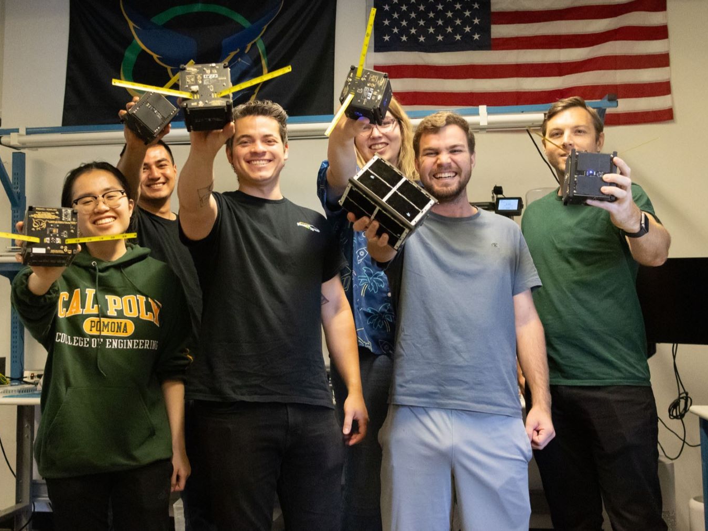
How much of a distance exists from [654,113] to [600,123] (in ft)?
5.55

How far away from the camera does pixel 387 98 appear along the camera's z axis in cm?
152

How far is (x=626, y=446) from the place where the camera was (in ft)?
6.39

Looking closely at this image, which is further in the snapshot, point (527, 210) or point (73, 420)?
point (527, 210)

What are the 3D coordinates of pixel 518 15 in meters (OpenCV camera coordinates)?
(1.00, -1.52, 3.85)

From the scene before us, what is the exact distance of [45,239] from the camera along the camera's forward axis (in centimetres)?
140

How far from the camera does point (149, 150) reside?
2.40 metres

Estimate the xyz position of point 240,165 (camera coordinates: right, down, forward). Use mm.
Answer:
(-322, -283, 1760)

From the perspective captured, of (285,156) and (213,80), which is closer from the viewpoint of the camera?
(213,80)

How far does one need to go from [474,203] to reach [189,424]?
68.0 inches

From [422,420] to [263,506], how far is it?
17.9 inches

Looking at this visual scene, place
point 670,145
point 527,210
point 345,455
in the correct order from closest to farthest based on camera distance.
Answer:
point 345,455
point 527,210
point 670,145

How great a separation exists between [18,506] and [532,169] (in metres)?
3.56

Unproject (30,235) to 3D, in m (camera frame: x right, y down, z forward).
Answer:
(-0.73, -0.07, 1.39)

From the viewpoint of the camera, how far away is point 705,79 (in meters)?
3.78

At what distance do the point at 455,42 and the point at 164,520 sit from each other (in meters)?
3.20

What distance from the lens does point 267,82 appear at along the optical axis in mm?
3815

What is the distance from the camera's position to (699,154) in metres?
3.74

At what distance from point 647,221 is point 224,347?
136 cm

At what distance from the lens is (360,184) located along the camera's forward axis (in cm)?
152

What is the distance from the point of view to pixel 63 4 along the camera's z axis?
4130mm

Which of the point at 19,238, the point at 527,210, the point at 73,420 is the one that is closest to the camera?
the point at 19,238

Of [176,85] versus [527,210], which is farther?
[176,85]
